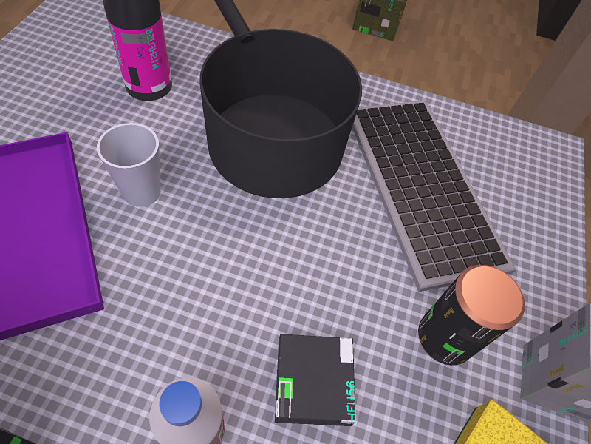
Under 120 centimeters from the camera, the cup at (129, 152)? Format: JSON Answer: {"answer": true}
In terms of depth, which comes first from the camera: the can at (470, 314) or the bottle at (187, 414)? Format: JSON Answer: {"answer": "bottle"}
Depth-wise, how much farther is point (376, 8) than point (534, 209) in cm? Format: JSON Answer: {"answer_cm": 151.7}
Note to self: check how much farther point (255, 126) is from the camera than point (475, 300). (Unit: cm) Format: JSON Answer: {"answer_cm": 25.1}
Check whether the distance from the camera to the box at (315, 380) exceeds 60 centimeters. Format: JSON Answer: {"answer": false}
